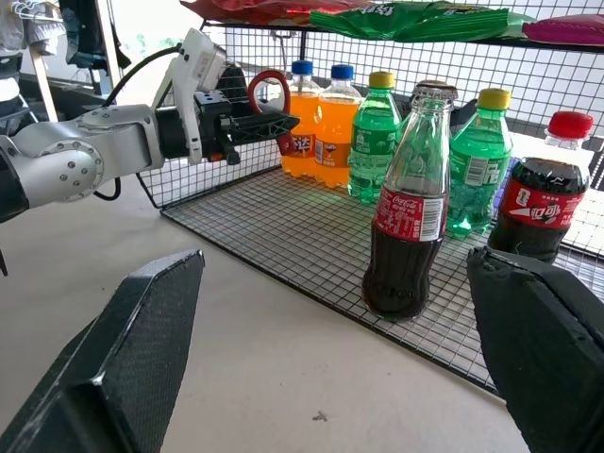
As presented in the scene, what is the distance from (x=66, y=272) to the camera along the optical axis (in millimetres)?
348

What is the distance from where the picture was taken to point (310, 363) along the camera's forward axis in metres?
0.271

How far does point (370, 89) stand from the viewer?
0.444 meters

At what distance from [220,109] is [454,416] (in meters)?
0.313

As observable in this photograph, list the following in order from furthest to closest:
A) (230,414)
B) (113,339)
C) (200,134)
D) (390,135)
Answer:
(390,135) → (200,134) → (230,414) → (113,339)

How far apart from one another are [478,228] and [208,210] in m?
0.320

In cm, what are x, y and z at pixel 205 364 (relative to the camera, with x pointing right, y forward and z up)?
(-6.6, 26.7, -10.1)

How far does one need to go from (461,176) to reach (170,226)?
12.94 inches

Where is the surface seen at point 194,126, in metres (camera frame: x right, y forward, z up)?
(-0.096, 0.347, 0.092)

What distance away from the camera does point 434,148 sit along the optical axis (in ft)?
0.865

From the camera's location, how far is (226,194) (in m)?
0.508

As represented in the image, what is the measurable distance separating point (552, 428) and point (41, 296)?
36.8cm

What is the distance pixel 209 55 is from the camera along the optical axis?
32.5cm

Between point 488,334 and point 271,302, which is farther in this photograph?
point 271,302

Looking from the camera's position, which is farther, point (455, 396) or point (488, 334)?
point (455, 396)

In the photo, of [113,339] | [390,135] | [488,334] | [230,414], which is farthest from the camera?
[390,135]

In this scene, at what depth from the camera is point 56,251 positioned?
0.378 m

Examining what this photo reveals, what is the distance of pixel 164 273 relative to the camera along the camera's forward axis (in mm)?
78

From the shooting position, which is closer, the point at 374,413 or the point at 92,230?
the point at 374,413

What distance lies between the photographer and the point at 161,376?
0.073 m

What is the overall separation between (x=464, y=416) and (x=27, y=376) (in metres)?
0.294

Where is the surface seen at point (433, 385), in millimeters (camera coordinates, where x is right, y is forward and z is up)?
(96, 257, -113)

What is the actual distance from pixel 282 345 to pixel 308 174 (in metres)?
0.314
